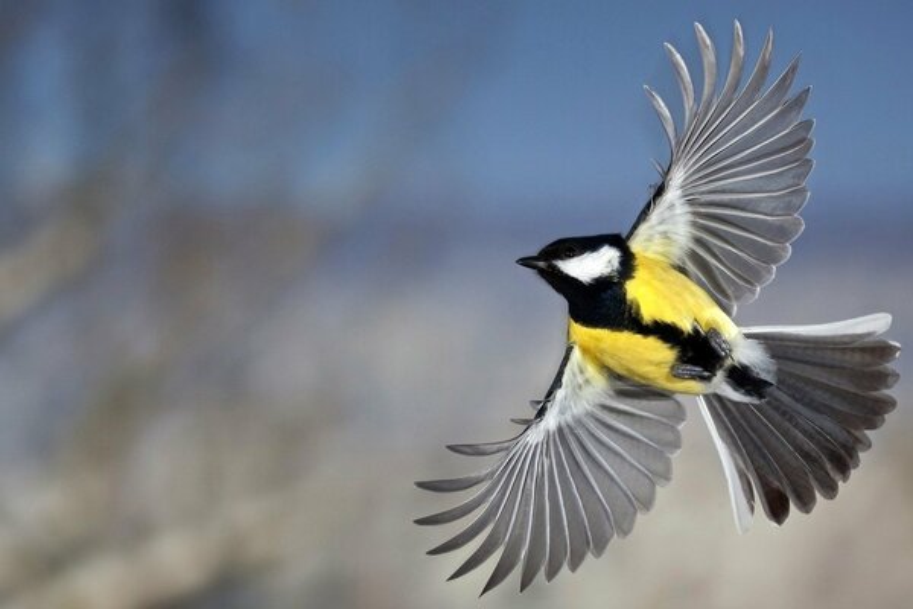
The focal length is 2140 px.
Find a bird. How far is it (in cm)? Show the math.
Location: (680, 346)
Opposite edges: (525, 588), (808, 90)
Span in the image = √((808 - 525)² + (588 - 90)²) = 573 px
True span ≈ 20.0 cm
Depth = focal length · true span / span in the image = 2140 · 20.0 / 573 = 74.7 cm
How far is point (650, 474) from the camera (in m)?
0.782
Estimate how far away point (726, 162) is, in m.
0.730
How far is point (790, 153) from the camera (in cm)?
71.2
